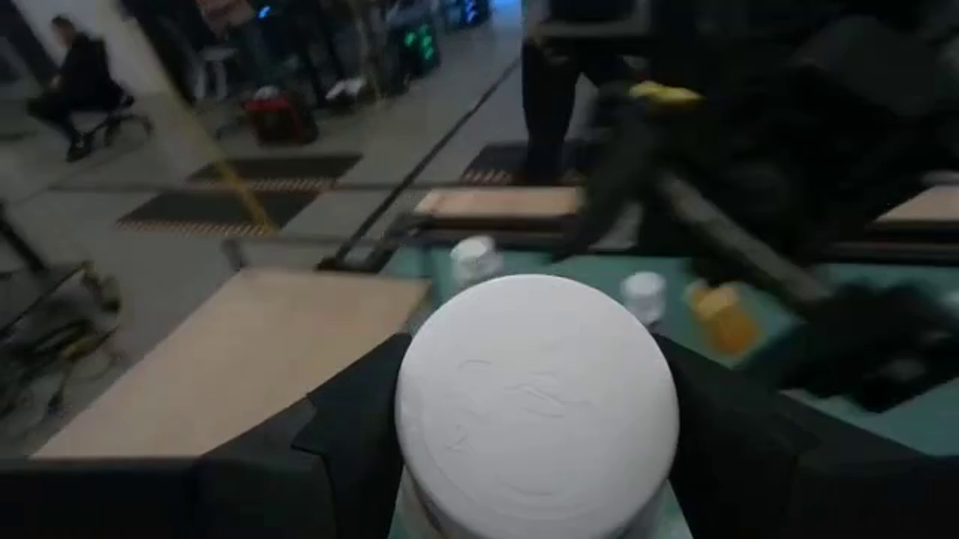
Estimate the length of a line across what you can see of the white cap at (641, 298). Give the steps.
Actual size ~ 3.7 cm
Opposite edges: (622, 298), (664, 298)
Size in pixels = 664 - 622 = 42 px
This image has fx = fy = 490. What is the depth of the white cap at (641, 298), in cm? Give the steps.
Distance from the camera = focal length * actual size / size in pixels = 490 * 3.7 / 42 = 43.2 cm
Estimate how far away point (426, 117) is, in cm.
395.8
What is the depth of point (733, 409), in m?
0.07
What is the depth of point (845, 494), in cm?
5.1
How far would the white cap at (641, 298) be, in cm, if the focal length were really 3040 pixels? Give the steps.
Distance from the camera = focal length * actual size / size in pixels = 3040 * 3.7 / 42 = 267.8 cm
